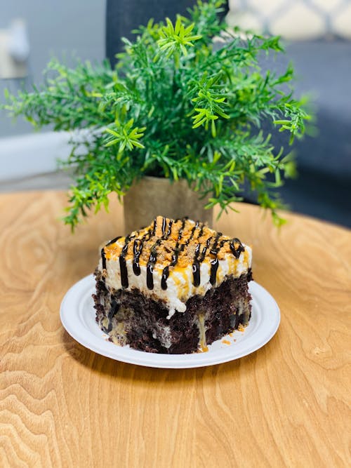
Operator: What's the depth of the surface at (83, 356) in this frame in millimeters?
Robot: 645
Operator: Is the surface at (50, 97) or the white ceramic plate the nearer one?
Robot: white ceramic plate
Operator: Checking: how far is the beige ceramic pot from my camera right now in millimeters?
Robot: 767
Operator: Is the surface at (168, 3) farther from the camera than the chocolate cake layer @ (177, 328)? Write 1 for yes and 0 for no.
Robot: 1
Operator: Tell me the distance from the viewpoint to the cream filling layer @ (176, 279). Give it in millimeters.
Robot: 609
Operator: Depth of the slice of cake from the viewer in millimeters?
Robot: 609
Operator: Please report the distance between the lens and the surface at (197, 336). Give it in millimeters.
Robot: 641
